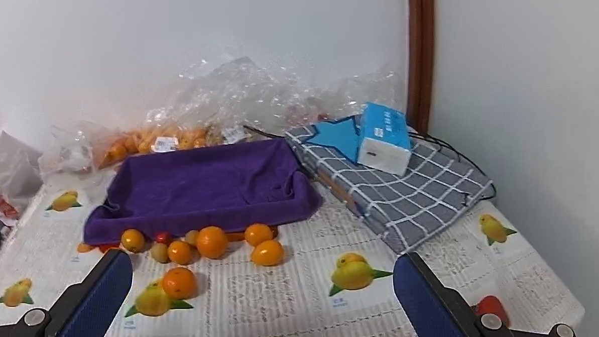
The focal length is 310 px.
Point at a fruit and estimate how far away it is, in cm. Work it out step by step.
Position in the image: (202, 241)
Edges: (197, 235), (226, 250)
Apparent size = sqrt((226 - 197)^2 + (250 - 235)^2) = 33 px
Real size: about 4.3 cm
Depth = focal length * real size / apparent size = 310 * 4.3 / 33 = 40.4 cm
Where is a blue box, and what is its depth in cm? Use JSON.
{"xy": [382, 144], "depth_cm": 48.3}
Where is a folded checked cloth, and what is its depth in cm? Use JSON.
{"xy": [423, 194], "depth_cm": 44.5}
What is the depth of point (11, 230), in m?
0.46
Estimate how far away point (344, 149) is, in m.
0.55
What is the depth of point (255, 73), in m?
0.70
